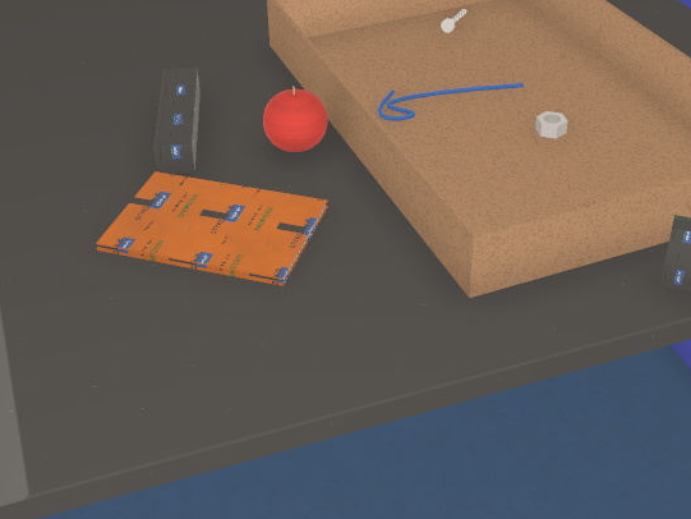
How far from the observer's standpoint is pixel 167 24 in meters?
1.561

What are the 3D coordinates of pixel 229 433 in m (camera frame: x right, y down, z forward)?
(-0.100, 0.150, 0.922)

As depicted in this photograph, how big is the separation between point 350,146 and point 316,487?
2.112ft

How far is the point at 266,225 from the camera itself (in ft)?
3.761

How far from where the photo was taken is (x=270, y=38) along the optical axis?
1491 millimetres

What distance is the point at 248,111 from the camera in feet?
4.450

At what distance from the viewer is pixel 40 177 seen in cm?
124.6

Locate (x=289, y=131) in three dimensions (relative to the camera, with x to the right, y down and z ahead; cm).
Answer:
(-6.5, -14.8, 123.4)

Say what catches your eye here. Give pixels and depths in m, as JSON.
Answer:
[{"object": "nut", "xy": [551, 124], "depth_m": 1.279}, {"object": "book", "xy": [215, 228], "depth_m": 1.144}]

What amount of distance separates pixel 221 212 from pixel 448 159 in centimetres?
27.8

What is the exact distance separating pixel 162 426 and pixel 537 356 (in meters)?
0.344

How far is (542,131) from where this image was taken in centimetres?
128.5

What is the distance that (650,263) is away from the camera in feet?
3.603

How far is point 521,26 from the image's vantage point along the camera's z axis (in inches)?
60.07
